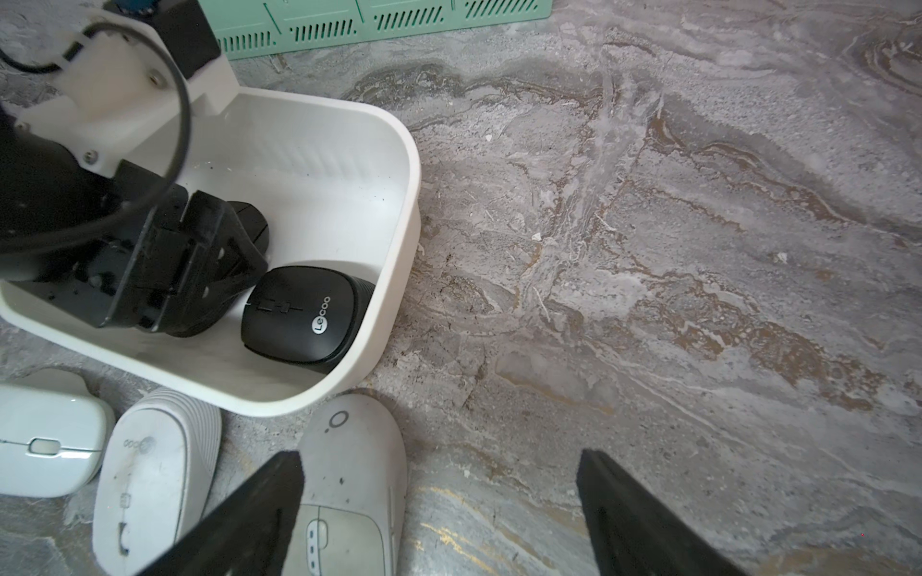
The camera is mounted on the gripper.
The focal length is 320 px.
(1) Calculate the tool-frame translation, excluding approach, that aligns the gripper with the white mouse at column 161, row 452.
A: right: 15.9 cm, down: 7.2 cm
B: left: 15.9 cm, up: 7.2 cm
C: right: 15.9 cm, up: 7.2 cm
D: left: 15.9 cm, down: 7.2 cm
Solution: D
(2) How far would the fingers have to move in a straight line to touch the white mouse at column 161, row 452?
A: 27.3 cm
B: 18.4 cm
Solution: B
